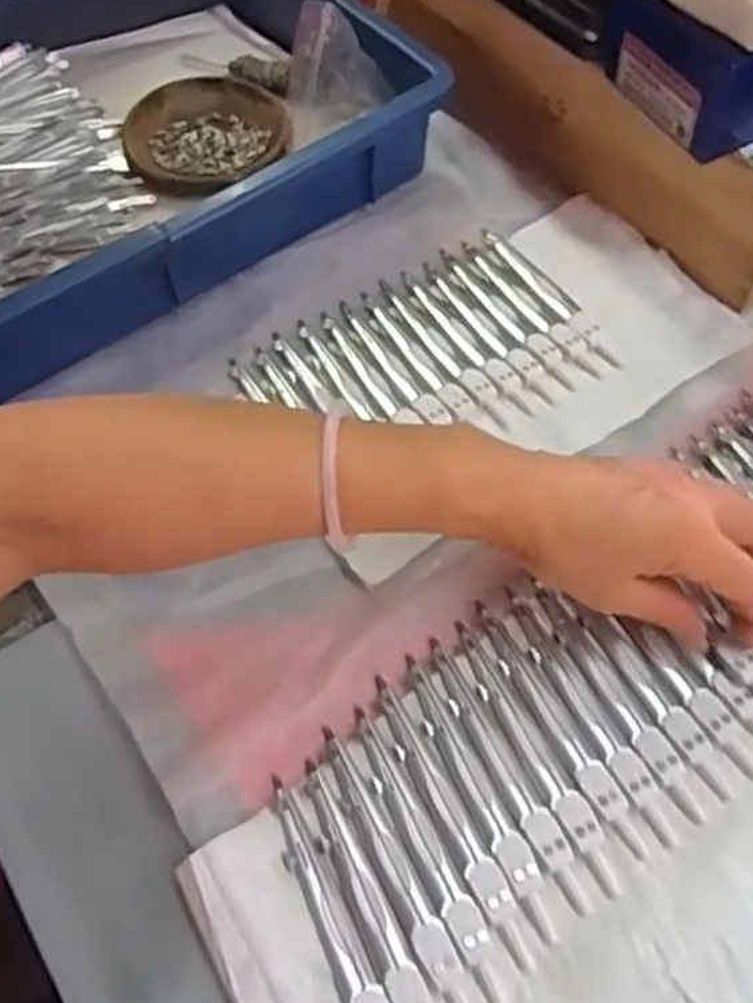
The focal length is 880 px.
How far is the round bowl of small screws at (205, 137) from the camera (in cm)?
61.6
